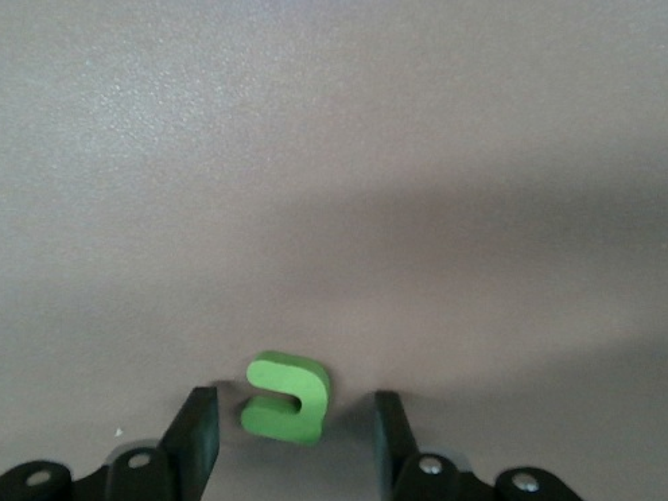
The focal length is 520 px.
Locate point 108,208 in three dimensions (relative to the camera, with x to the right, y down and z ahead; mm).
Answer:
(-67, -13, 154)

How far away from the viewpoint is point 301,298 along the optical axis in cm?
15.3

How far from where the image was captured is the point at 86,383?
0.165 m

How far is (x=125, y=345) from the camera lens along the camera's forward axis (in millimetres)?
161

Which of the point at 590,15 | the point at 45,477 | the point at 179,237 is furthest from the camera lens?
the point at 179,237

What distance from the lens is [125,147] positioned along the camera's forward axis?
0.491 feet

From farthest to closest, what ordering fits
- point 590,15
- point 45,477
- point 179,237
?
point 179,237 → point 590,15 → point 45,477

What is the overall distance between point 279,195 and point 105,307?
6.5 centimetres

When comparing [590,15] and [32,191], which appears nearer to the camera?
[590,15]

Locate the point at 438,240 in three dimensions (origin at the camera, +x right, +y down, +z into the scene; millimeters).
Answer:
(29, -3, 145)

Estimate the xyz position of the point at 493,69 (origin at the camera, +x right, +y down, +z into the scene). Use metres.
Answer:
(0.042, -0.048, 0.136)

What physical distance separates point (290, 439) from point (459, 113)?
10.4cm

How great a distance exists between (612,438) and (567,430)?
1.3 centimetres

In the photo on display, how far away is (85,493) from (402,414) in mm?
78

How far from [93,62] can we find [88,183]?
3.5cm

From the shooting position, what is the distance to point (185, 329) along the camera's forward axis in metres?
0.158

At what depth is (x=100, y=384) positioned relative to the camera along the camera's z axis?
6.47 inches

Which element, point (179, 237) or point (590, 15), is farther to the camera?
point (179, 237)

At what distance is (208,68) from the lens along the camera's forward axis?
143mm

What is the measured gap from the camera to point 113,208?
0.153m

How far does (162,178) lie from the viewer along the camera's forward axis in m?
0.150

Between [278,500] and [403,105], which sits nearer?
[403,105]

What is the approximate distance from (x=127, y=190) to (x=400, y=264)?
83 mm
